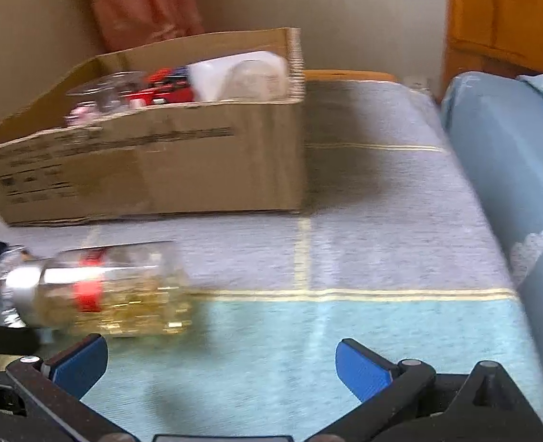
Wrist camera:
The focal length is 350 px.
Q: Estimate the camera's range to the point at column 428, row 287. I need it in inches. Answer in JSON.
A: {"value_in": 7.4}
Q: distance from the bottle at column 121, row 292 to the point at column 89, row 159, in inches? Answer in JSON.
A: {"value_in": 4.4}
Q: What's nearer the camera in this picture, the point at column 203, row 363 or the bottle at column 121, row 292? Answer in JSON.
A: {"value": "bottle at column 121, row 292"}
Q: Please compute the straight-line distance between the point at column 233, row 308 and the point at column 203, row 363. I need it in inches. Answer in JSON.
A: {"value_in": 1.4}
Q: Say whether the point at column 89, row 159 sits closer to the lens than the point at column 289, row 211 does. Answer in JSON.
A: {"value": true}
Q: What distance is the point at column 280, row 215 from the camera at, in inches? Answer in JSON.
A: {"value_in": 9.3}
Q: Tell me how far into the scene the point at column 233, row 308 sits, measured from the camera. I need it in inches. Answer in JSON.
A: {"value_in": 7.2}
